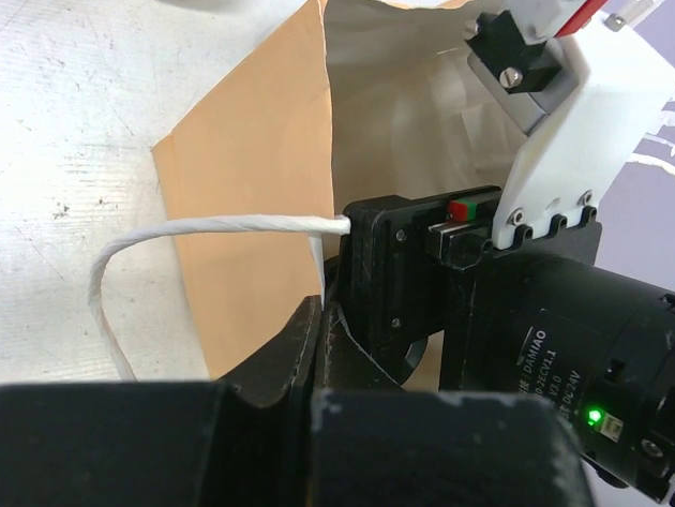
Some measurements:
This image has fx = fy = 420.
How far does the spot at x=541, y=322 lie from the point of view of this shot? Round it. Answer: 13 centimeters.
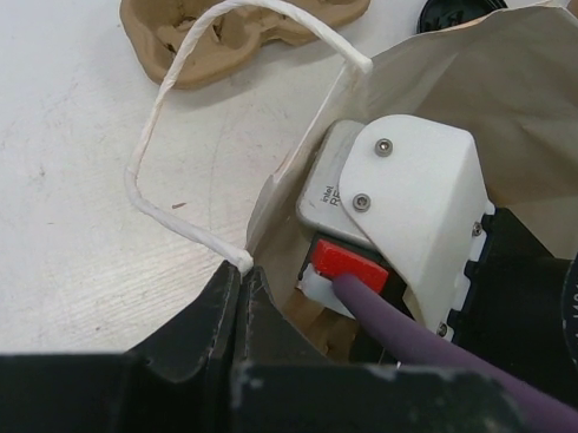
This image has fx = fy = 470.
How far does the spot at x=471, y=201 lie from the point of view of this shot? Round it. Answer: 16 centimeters.
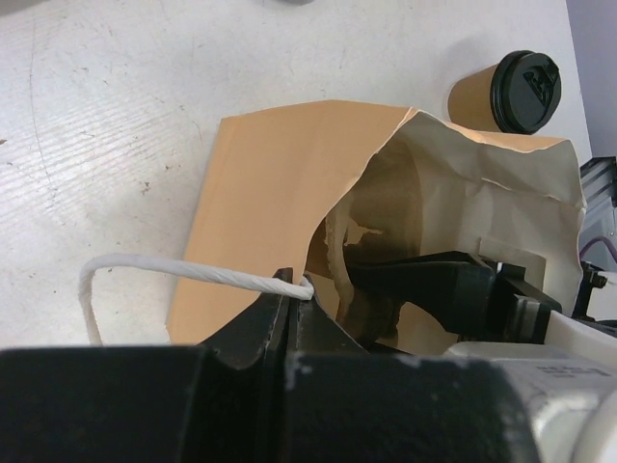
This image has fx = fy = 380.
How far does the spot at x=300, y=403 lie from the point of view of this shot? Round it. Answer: 3 centimeters.
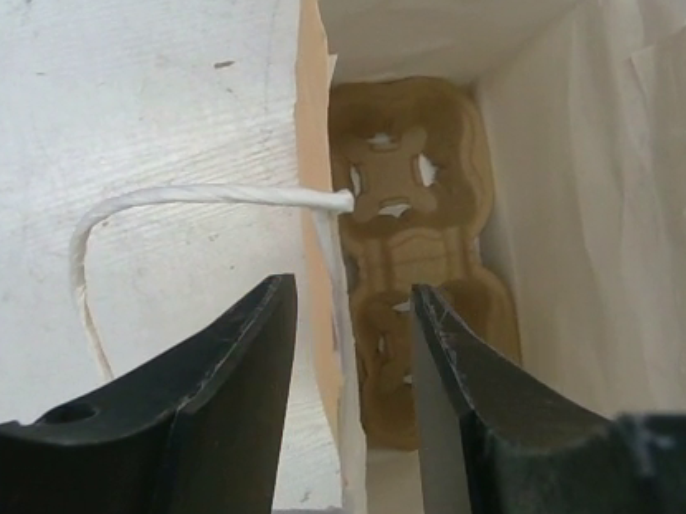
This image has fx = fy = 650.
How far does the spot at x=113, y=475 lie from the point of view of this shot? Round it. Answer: 5 centimeters.
